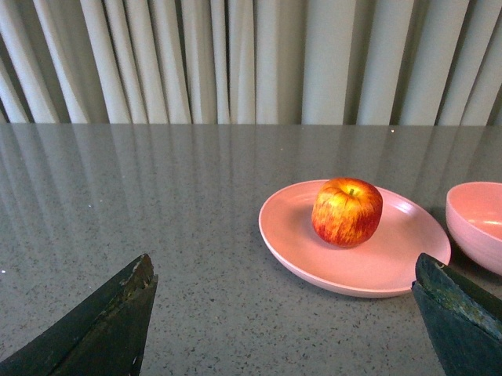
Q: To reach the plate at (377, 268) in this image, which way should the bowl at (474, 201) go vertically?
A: down
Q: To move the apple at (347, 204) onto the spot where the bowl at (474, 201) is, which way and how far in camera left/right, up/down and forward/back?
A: right 16.7 centimetres, up 0.0 centimetres and forward 5.9 centimetres
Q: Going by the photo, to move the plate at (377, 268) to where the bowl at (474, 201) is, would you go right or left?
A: right
